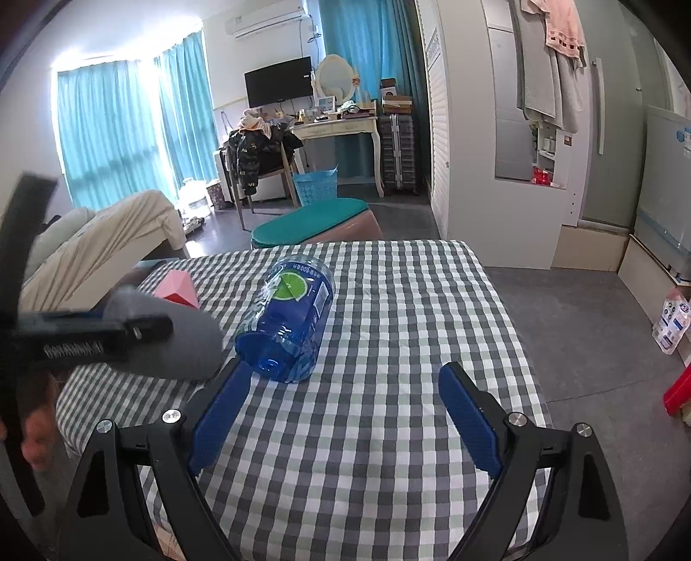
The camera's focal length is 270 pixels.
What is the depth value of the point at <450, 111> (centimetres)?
81.1 centimetres, roughly.
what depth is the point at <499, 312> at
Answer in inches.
Estimated at 10.1 inches.
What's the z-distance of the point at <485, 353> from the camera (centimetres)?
Somewhere near 21.7 centimetres.
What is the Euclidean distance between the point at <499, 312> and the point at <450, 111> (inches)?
I'd say 37.0 inches.
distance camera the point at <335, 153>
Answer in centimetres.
Roughly 239.6 centimetres from the viewpoint.
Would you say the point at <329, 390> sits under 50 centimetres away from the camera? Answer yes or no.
Yes
